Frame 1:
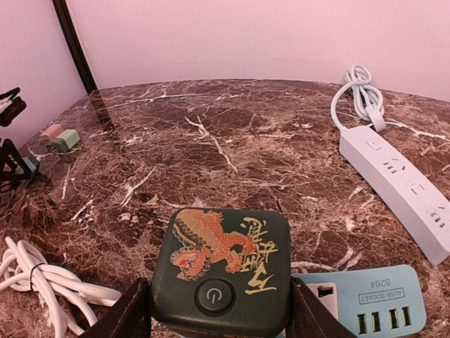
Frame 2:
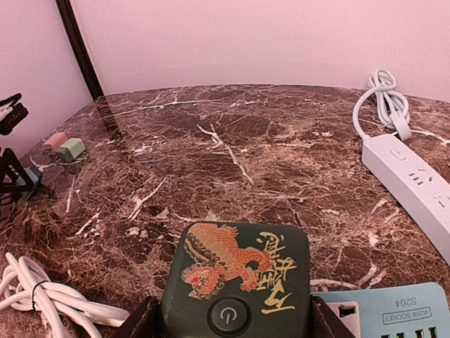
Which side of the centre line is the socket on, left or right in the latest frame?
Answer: right
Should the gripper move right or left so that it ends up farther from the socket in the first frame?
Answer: left
